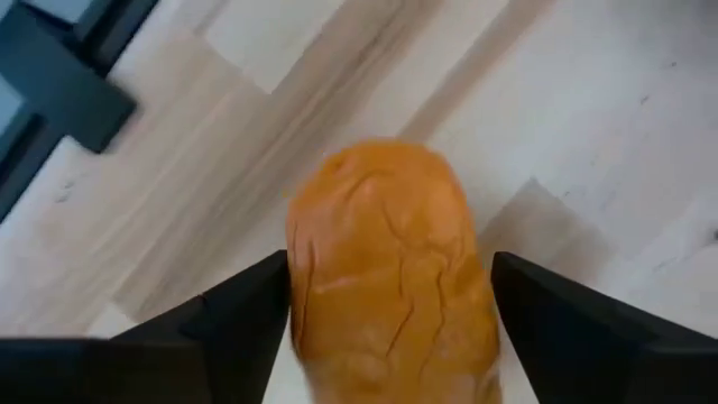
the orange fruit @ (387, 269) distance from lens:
7.9 cm.
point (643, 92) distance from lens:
11.2 cm.
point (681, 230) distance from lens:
11.4 cm.
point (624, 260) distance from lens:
11.7 cm.
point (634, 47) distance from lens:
11.2 cm.
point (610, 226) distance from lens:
11.6 cm.
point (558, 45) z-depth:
11.4 cm.
